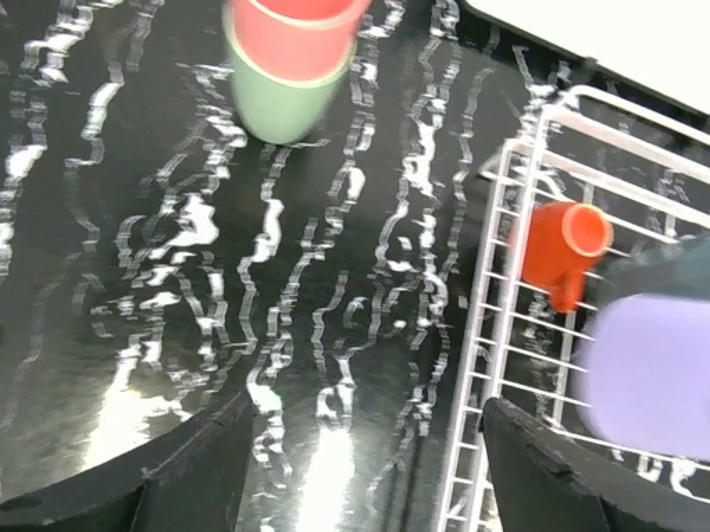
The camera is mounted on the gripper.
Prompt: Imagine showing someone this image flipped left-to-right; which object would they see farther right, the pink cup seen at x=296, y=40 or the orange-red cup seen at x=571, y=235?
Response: the pink cup

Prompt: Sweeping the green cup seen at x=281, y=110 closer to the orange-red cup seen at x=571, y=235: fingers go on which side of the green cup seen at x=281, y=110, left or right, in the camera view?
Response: left

